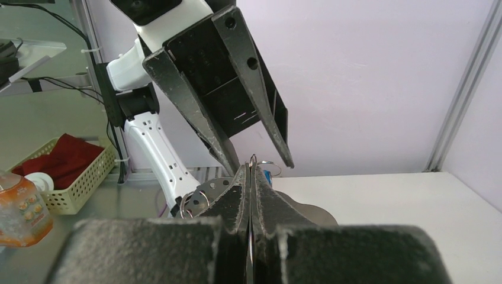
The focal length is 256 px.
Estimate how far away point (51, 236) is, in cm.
57.9
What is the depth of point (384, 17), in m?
0.66
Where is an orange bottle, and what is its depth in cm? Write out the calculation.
Pixel: (20, 206)
Edges: (26, 178), (26, 246)
Span in the image = 246 - 178 = 68 px
Real span ~ 14.6 cm
Distance = focal length * real span / span in the image = 256 * 14.6 / 68 = 55.0 cm
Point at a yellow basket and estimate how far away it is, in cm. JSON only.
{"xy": [72, 189], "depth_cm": 61.5}
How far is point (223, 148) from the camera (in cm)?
18.8
